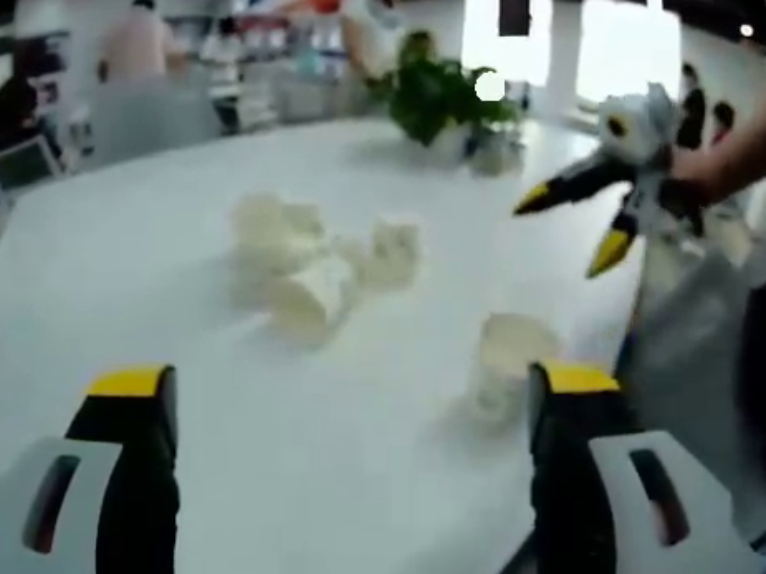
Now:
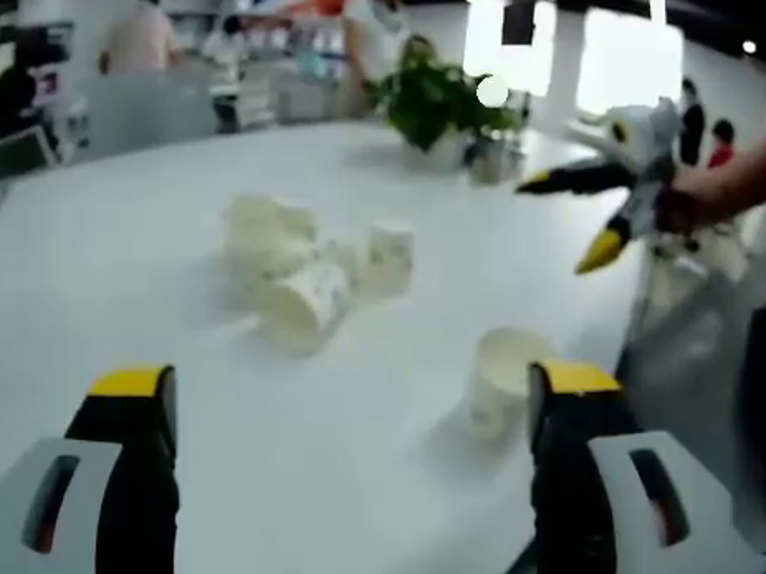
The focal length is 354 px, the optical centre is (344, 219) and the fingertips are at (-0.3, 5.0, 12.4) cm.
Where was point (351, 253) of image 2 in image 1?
[357, 247]
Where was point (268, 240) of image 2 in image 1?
[275, 238]
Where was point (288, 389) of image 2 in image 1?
[298, 382]
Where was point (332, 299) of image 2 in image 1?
[339, 293]
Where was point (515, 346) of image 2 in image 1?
[518, 331]
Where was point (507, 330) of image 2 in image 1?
[511, 315]
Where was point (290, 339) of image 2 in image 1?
[299, 334]
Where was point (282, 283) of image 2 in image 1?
[289, 280]
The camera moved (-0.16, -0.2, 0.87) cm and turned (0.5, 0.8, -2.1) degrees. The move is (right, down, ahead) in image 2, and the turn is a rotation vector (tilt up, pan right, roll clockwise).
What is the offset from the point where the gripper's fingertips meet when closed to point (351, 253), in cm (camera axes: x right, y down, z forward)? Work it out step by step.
In image 1: (357, 247)
Lens distortion: small
Corrected for the turn = (357, 247) rotated by (-0.5, -0.8, 2.1) degrees = (351, 250)
Shift in y = 250 - 253 = -3 px, too small to triangulate
Depth by eye: about 38.6 cm
Right of the camera = (x - centre x) * depth / focal length = (351 - 344) * 38.6 / 354 = 0.8 cm
Down from the camera = (y - centre y) * depth / focal length = (253 - 219) * 38.6 / 354 = 3.7 cm
Offset = (right, down, depth) - fingertips = (0.8, 3.7, 38.6) - (-0.3, 5.0, 12.4) = (1.1, -1.3, 26.2) cm
If I closed now, would that point be between the fingertips? no
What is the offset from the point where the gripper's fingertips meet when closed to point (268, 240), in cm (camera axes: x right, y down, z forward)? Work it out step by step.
In image 1: (275, 238)
Lens distortion: small
Corrected for the turn = (275, 238) rotated by (-0.5, -0.8, 2.1) degrees = (269, 239)
Shift in x = 269 - 268 = 1 px, too small to triangulate
Depth by eye: about 37.1 cm
Right of the camera: about -8.1 cm
Down from the camera: about 2.3 cm
Offset = (right, down, depth) - fingertips = (-8.1, 2.3, 37.1) - (-0.3, 5.0, 12.4) = (-7.8, -2.7, 24.7) cm
If I closed now, would that point be between the fingertips? no
